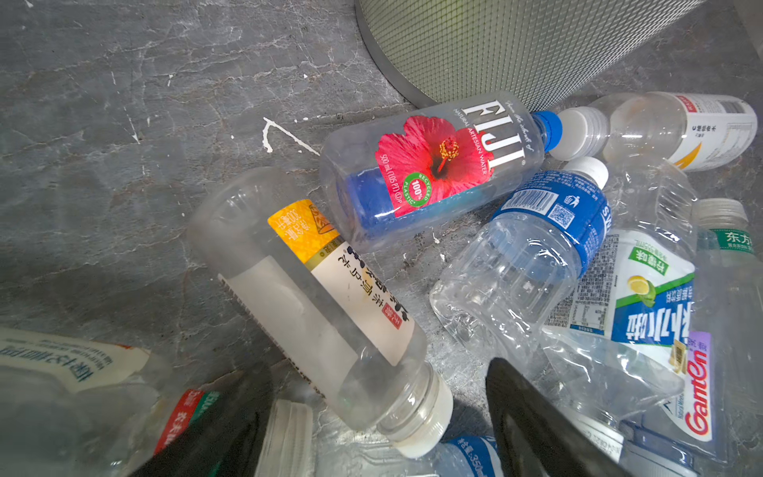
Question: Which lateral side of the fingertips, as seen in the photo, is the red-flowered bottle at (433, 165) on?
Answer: right

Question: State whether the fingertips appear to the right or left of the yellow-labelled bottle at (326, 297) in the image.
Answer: right

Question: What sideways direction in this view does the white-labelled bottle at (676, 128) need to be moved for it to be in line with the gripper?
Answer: left

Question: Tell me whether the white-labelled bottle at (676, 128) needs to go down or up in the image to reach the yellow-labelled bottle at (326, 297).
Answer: down

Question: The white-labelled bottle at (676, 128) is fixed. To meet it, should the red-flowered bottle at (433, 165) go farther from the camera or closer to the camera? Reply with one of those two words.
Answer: farther

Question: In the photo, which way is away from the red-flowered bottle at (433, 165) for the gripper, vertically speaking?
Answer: down

